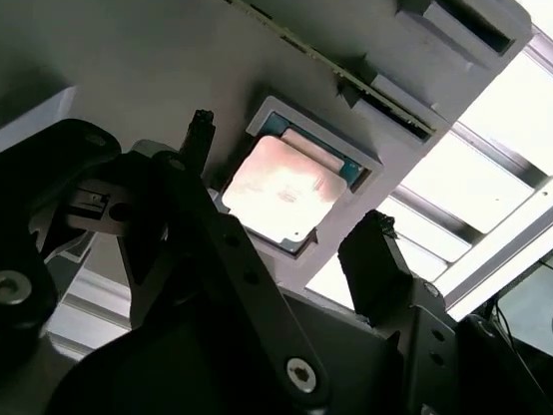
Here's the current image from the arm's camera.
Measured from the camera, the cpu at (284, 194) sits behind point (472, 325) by 0.062 m.
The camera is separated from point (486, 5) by 0.125 m.
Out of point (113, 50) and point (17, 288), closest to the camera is point (17, 288).
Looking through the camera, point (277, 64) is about 0.155 m away.
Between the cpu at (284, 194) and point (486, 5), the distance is 0.095 m.
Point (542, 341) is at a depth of 1.326 m.
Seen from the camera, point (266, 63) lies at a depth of 0.155 m.
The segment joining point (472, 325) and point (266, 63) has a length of 0.115 m.
